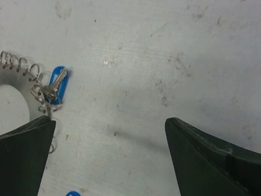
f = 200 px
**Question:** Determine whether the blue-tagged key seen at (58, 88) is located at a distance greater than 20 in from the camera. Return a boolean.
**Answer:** False

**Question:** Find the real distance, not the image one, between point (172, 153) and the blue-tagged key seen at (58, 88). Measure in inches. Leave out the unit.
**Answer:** 6.1

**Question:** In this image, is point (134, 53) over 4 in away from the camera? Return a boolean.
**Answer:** True

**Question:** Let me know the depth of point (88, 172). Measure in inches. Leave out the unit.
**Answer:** 8.9

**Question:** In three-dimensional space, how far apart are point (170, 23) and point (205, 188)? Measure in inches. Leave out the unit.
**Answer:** 6.5

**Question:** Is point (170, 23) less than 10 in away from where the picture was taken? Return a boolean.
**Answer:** True

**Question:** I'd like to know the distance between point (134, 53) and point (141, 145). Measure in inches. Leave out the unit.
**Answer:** 3.9

